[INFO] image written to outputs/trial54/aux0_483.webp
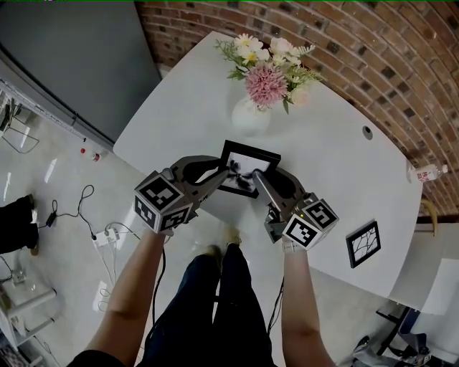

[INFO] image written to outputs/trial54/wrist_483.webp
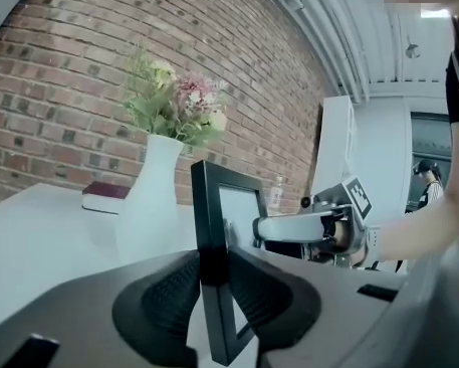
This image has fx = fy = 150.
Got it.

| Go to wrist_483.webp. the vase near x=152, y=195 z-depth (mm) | 199 |
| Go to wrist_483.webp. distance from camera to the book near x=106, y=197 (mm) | 314 |
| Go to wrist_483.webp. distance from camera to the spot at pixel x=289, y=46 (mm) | 936 |
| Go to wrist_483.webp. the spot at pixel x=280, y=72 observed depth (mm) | 900 |
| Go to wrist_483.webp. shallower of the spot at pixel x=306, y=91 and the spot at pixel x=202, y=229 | spot at pixel x=202, y=229 |
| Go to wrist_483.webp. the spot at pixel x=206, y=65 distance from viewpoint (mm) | 559 |
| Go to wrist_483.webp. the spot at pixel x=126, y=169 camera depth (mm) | 465 |
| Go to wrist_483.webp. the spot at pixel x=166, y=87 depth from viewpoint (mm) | 164 |
